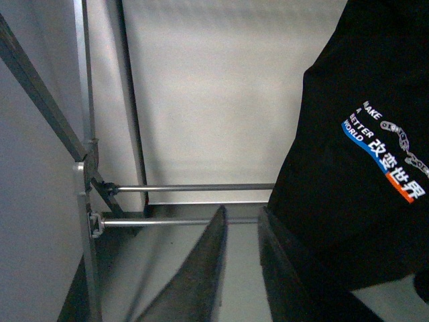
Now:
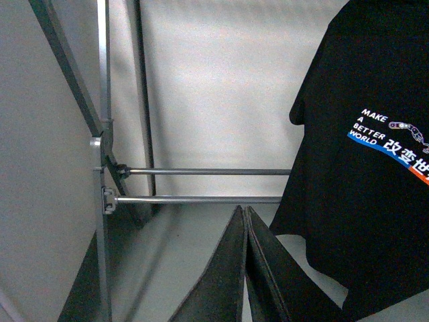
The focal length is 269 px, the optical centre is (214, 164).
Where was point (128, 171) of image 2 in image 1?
[116, 188]
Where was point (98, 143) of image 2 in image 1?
[81, 168]
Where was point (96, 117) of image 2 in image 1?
[77, 143]
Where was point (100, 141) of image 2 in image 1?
[83, 165]
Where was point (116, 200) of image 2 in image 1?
[103, 224]
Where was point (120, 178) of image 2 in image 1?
[108, 195]
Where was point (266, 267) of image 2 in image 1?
on the gripper
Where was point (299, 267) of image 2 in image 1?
on the gripper
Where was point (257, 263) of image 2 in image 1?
on the gripper
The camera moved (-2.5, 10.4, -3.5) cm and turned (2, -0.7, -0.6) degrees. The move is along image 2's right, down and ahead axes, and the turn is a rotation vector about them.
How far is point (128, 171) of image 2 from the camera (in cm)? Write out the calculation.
In image 1: (116, 188)
Lens distortion: small
Corrected for the turn = (116, 188) rotated by (-2, 0.7, 0.6) degrees = (119, 196)
Shift in y = 196 - 171 = 25 px
Pixels from centre = 196 - 164 = 32 px
Depth = (focal length * move down - pixels from centre * move ahead) / shift = (269 * 10.4 - 32 * (-3.5)) / 25 = (2797.6 - (-112)) / 25 = 2909.6 / 25 = 116.4 cm
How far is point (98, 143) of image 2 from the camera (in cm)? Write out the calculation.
In image 1: (81, 168)
Lens distortion: small
Corrected for the turn = (81, 168) rotated by (-2, 0.7, 0.6) degrees = (85, 176)
Shift in y = 176 - 143 = 33 px
Pixels from centre = 176 - 164 = 12 px
Depth = (focal length * move down - pixels from centre * move ahead) / shift = (269 * 10.4 - 12 * (-3.5)) / 33 = (2797.6 - (-42)) / 33 = 2839.6 / 33 = 86.0 cm
